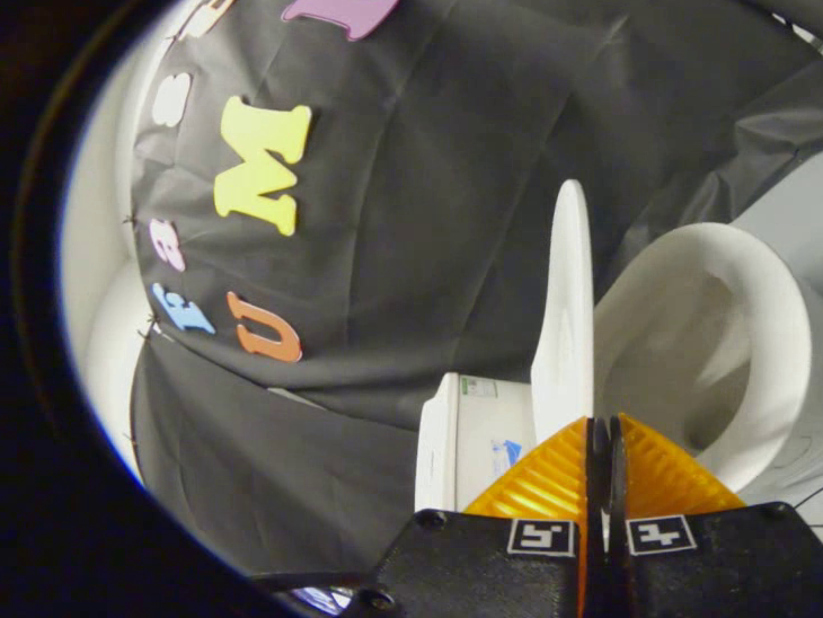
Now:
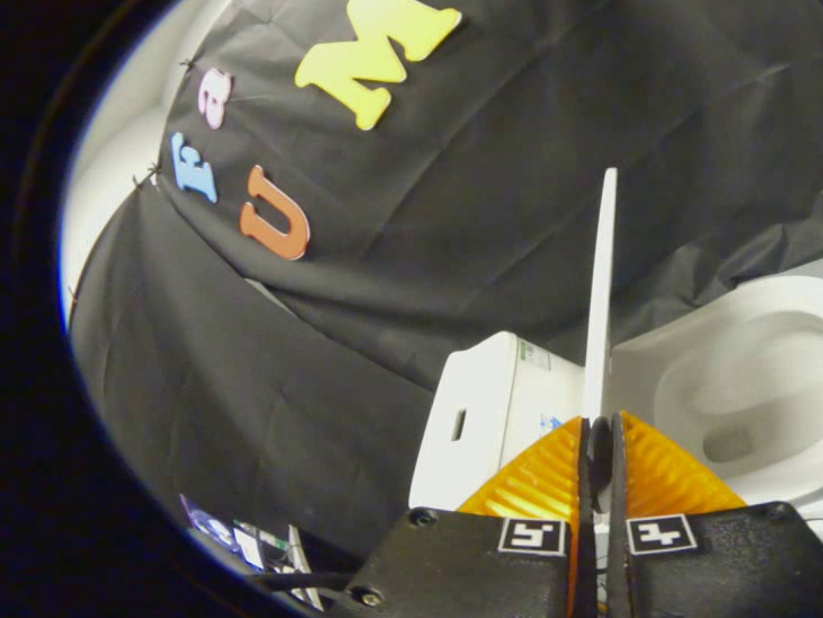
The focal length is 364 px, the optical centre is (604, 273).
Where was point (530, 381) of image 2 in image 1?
[477, 412]
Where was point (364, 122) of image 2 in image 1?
[286, 229]
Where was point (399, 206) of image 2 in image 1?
[353, 287]
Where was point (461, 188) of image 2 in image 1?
[392, 253]
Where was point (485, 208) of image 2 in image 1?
[421, 263]
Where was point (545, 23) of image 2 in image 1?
[383, 82]
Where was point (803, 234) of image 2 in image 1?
[738, 173]
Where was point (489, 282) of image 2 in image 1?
[463, 326]
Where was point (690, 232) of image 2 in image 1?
[629, 214]
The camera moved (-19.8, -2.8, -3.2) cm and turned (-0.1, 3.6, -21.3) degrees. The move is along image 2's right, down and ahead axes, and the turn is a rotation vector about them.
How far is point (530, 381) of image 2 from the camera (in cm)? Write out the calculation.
In image 1: (477, 412)
Lens distortion: too large to triangulate
Estimated depth ≈ 53.3 cm
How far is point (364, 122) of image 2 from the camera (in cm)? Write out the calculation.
In image 1: (286, 229)
Lens distortion: too large to triangulate
Estimated depth ≈ 67.8 cm
